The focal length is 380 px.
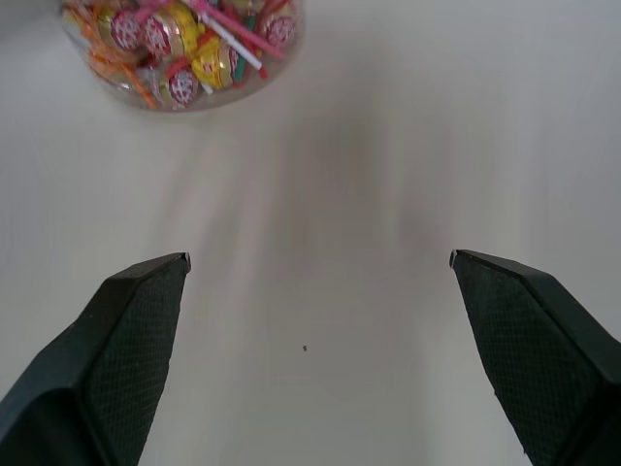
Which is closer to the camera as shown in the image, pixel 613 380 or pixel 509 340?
pixel 613 380

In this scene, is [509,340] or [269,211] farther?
[269,211]

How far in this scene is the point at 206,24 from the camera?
0.697ft

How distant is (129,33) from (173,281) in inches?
7.08

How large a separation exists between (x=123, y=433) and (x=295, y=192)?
0.488 feet

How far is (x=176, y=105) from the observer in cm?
24.2

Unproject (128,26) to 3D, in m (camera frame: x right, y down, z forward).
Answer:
(-0.094, -0.112, 0.205)

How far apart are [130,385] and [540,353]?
0.072 metres

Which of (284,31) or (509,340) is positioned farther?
(284,31)

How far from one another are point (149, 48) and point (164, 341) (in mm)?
193

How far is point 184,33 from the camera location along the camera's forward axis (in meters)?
0.208

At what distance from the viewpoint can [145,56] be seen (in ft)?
0.735

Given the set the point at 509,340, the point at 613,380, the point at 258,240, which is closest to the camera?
the point at 613,380

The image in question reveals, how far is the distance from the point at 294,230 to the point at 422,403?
101 mm

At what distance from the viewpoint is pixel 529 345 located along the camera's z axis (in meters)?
0.069

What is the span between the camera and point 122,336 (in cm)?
6.4

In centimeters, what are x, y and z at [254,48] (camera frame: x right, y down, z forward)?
(-2.9, -11.4, 23.4)

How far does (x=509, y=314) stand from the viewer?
0.076m

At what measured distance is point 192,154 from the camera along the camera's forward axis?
22.3 centimetres

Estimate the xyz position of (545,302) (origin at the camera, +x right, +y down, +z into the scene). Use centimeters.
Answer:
(4.4, 1.2, 6.8)

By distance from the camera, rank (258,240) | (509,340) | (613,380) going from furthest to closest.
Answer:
(258,240), (509,340), (613,380)

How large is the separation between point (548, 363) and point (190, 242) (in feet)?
0.524

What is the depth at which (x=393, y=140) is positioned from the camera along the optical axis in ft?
0.689
